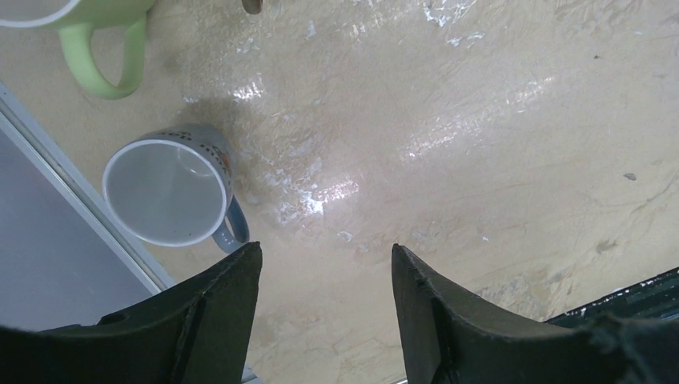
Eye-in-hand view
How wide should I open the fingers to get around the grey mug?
0.071 meters
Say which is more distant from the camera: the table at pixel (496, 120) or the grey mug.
the table
